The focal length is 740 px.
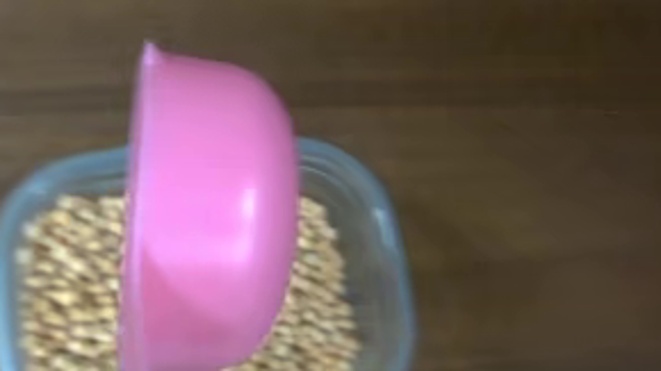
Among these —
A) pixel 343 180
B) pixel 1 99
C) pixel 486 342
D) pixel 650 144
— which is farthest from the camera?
pixel 650 144

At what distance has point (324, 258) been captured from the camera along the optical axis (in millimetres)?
333

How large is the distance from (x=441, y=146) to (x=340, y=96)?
5.8 cm

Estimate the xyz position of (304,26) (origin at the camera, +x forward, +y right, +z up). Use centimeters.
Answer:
(40.9, -1.6, 8.5)

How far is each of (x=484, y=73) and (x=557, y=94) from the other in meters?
0.04

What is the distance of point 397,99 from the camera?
0.41m

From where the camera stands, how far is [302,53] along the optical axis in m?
0.40

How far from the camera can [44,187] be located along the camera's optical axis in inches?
10.80

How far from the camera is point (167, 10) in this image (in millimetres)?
391

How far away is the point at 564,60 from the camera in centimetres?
44.5

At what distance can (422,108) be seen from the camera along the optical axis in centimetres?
41.2

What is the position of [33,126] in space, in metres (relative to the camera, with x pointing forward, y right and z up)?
(0.352, -0.148, 0.031)

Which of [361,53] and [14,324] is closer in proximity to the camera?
[14,324]

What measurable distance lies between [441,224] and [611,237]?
91mm

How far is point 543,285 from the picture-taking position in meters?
0.40

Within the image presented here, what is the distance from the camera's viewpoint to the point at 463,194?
403mm

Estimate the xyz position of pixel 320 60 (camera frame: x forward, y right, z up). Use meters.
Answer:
(0.405, -0.007, 0.066)

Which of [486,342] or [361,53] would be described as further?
[361,53]

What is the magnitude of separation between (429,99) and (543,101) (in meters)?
0.06

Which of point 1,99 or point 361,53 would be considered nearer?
point 1,99

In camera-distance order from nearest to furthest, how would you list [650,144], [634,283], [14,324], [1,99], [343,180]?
[14,324] < [343,180] < [1,99] < [634,283] < [650,144]

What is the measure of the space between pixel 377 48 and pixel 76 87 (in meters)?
0.16

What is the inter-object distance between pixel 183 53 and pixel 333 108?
84 mm
